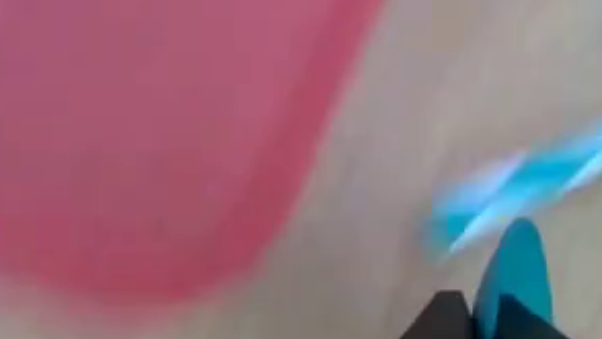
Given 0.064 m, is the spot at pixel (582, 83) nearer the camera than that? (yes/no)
no

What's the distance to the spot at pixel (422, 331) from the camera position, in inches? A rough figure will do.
3

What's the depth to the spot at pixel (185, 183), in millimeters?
135

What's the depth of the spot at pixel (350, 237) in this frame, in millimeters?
137

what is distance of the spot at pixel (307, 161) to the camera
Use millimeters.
139

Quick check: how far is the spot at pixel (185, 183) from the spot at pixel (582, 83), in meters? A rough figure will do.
0.09

